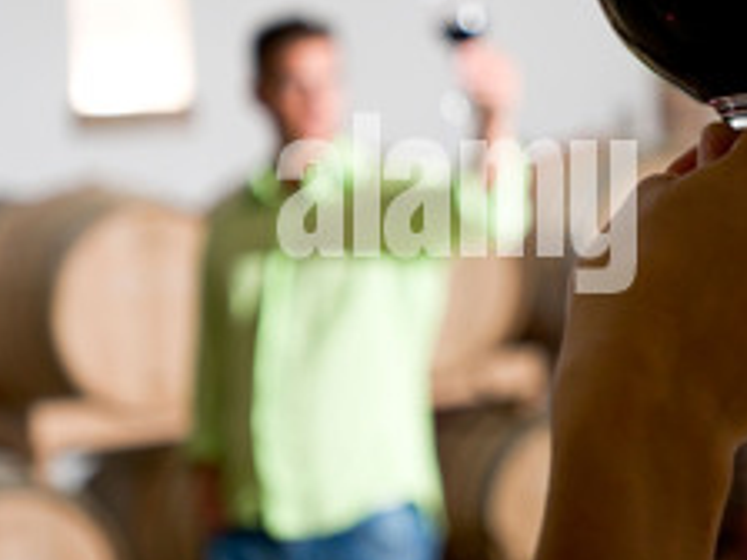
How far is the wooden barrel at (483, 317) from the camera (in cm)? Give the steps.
Edges: (470, 256), (446, 376)
Physical size ≈ 28.0 cm
Size in pixels = √((470 - 446)² + (376 - 256)²) = 122 px
Focal length ≈ 1940 px
Distance = focal length × physical size / size in pixels = 1940 × 28.0 / 122 = 445.2 cm
